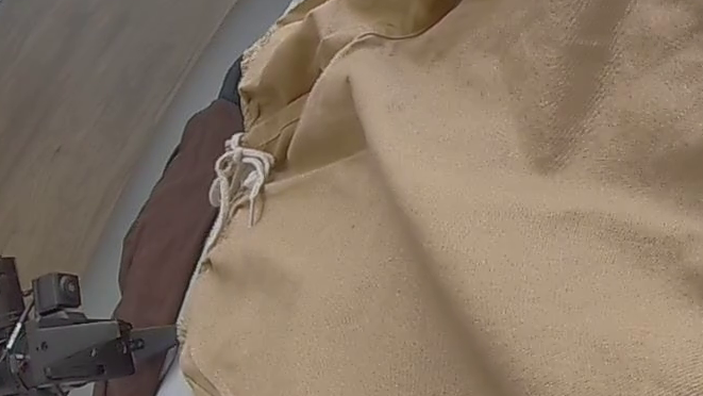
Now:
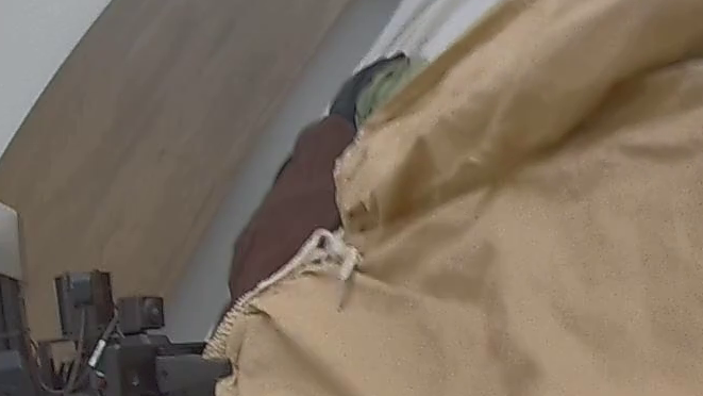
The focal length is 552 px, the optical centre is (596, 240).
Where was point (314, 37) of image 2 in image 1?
[212, 25]
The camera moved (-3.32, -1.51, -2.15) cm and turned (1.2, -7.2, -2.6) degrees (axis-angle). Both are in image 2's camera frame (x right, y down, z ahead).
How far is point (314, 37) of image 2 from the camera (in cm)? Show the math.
Same point in image 1: (212, 25)
Lens distortion: too large to triangulate
Depth ≈ 104.2 cm
